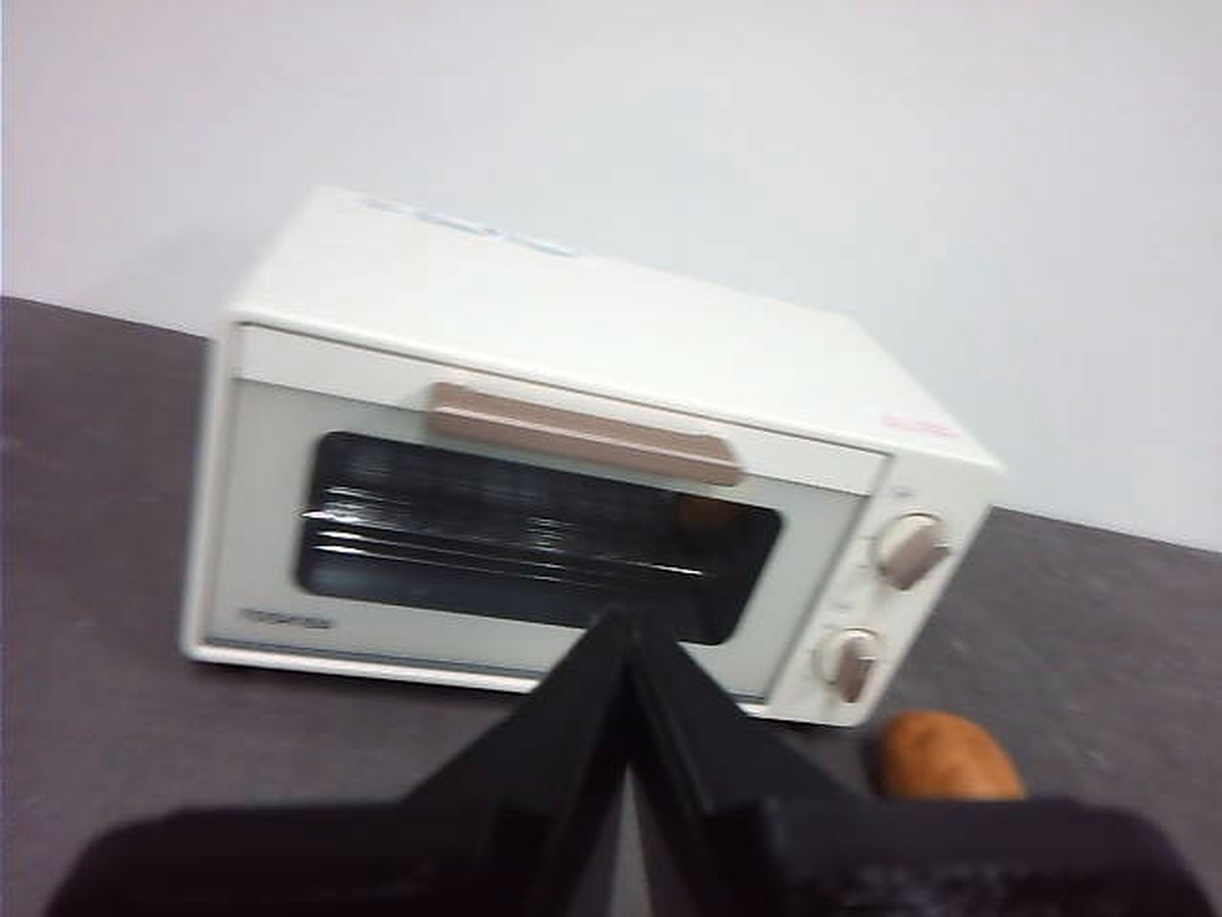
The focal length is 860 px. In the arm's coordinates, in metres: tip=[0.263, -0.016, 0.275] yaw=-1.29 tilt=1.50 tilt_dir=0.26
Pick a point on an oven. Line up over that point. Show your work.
Oven: at (573, 480)
Going straight down, the gripper lands: below the picture
Gap right in the picture ≈ 0.005 m
Gap up in the picture ≈ 0.252 m
Picture right, in the arm's axes = (cos(yaw), sin(yaw)) = (cos(-1.29), sin(-1.29)) = (0.277, -0.961)
Picture up, in the arm's axes = (-sin(yaw), cos(yaw)) = (0.961, 0.277)
Move = gap right · picture right + gap up · picture up = 0.005 · (0.277, -0.961) + 0.252 · (0.961, 0.277) = (0.244, 0.065) m
Goal = tip + move = (0.263, -0.016) + (0.244, 0.065) = (0.507, 0.049) m
Distance to move = √(0.244² + 0.065²) = 0.253 m
Lined up to begin with (within 0.02 m)? 0.253 ≥ 0.02, so no
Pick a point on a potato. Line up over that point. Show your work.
Potato: at (948, 757)
Going straight down, the gripper lands: below the picture
Gap right in the picture ≈ 0.238 m
Gap up in the picture ≈ 0.250 m
Picture right, in the arm's axes = (cos(yaw), sin(yaw)) = (cos(-1.29), sin(-1.29)) = (0.277, -0.961)
Picture up, in the arm's axes = (-sin(yaw), cos(yaw)) = (0.961, 0.277)
Move = gap right · picture right + gap up · picture up = 0.238 · (0.277, -0.961) + 0.250 · (0.961, 0.277) = (0.306, -0.159) m
Goal = tip + move = (0.263, -0.016) + (0.306, -0.159) = (0.569, -0.175) m
Distance to move = √(0.306² + (-0.159)²) = 0.345 m
Lined up to begin with (within 0.02 m)? 0.345 ≥ 0.02, so no
